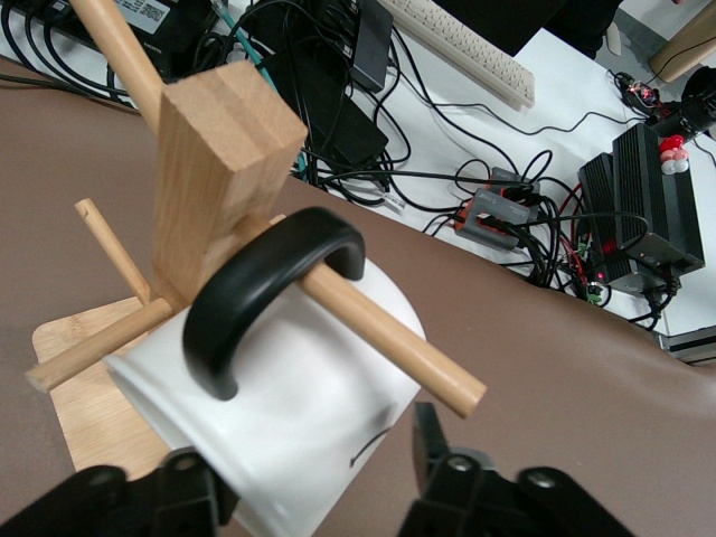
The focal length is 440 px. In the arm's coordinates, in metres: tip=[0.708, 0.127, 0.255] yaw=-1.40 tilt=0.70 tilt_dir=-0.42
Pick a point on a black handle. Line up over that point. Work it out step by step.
Black handle: pixel (258, 293)
Spot straight below the gripper: (334, 437)
Gap right in the picture ≈ -0.045 m
Gap up in the picture ≈ 0.024 m
Picture right, in the arm's axes = (cos(yaw), sin(yaw)) = (cos(-1.40), sin(-1.40)) = (0.170, -0.985)
Picture up, in the arm's axes = (-sin(yaw), cos(yaw)) = (0.985, 0.170)
Move = gap right × picture right + gap up × picture up = -0.045 × (0.170, -0.985) + 0.024 × (0.985, 0.170) = (0.016, 0.048) m
New position = tip + move = (0.708, 0.127) + (0.016, 0.048) = (0.724, 0.175) m
Length of the move = √(0.016² + 0.048²) = 0.051 m
Lined up to begin with (within 0.02 m)? 0.051 ≥ 0.02, so no
